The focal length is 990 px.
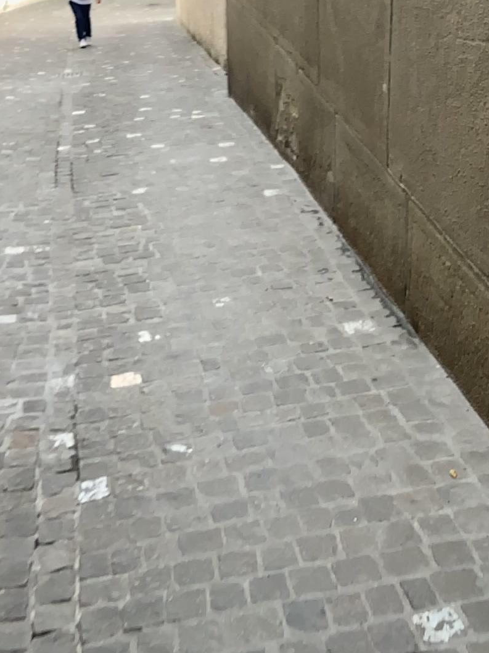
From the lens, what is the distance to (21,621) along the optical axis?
2.27 metres

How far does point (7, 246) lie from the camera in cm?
468

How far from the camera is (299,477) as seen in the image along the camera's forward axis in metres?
2.68

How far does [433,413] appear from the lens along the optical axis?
293 centimetres

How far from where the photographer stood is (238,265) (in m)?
4.30

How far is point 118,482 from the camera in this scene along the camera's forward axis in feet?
9.07

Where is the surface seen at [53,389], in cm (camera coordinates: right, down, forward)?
(-63, 20, 332)

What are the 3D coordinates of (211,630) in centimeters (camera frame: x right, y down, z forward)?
(-7, 64, 218)

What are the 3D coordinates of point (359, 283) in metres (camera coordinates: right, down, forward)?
(0.46, -0.17, 3.99)

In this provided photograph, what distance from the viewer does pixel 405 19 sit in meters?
3.19

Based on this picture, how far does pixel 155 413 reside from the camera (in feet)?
10.2

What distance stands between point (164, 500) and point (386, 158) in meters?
1.58

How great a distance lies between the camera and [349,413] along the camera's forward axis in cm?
299
